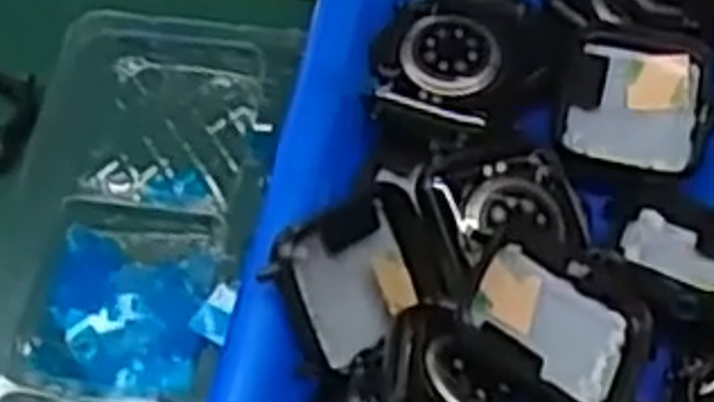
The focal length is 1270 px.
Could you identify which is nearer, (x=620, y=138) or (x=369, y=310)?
(x=369, y=310)

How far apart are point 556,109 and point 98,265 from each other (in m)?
0.122

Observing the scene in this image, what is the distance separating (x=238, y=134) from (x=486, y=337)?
0.105 metres

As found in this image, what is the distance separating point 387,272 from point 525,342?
3.5 cm

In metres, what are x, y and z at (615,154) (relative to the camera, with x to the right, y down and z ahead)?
(0.063, -0.011, 0.314)

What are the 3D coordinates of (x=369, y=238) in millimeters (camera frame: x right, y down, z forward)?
(3, 9, 292)

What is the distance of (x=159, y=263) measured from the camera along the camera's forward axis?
32.0 centimetres

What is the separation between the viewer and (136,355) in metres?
0.307

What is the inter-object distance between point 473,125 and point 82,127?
0.348ft

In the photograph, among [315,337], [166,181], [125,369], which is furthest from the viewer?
[166,181]

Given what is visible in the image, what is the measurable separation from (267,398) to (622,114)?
0.120m

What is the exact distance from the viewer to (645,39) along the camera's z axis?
1.080 feet

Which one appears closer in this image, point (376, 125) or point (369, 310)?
point (369, 310)

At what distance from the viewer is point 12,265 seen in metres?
0.312

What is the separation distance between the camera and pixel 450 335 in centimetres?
26.6

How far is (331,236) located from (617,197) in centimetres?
7.4

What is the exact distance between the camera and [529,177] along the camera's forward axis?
0.298m

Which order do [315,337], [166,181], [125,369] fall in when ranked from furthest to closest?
[166,181] > [125,369] > [315,337]

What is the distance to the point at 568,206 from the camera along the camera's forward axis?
0.299 metres

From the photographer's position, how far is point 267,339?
270 millimetres

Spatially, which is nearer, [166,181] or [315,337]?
[315,337]

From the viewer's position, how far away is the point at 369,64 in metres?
0.315

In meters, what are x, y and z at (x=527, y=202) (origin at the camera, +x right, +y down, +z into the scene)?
(0.039, 0.000, 0.295)
